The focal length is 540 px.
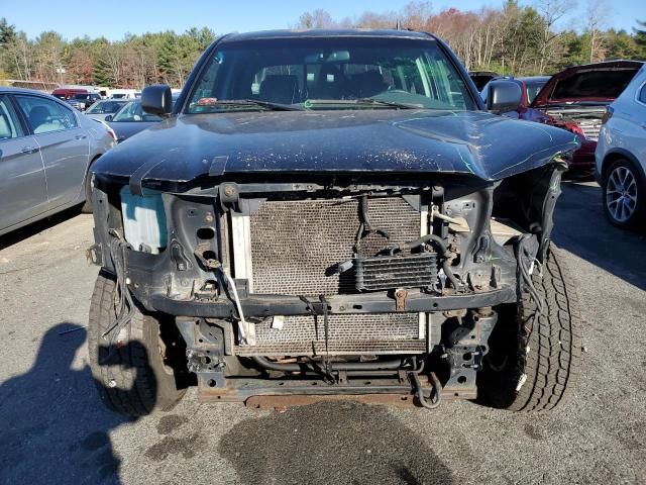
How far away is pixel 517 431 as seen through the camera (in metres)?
2.65

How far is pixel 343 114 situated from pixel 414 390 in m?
1.45

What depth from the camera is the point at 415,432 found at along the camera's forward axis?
2.66m

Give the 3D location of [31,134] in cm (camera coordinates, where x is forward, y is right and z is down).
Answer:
(574, -310, -114)

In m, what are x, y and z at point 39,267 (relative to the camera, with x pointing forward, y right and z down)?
(5.24, -2.75, 0.24)

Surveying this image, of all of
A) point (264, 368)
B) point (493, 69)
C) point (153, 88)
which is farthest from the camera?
point (493, 69)

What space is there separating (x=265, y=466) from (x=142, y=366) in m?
0.73

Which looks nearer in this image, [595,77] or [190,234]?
[190,234]

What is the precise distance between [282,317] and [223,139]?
801 millimetres

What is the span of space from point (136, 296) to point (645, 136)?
5.31m

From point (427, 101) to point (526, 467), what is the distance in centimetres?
207

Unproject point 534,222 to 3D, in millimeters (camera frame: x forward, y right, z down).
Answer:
(2365, 926, -86)

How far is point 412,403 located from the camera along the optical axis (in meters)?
2.44

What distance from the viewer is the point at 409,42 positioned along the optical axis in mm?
3537

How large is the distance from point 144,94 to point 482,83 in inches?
457

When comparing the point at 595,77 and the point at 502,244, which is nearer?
the point at 502,244

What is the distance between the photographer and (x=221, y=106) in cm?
321

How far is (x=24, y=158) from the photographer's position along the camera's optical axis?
216 inches

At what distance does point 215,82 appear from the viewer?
348 cm

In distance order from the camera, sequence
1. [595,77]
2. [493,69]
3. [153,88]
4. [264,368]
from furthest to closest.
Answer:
[493,69] > [595,77] > [153,88] > [264,368]

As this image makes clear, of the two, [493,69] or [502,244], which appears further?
[493,69]

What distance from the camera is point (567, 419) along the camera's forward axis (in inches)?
107

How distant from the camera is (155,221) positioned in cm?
229
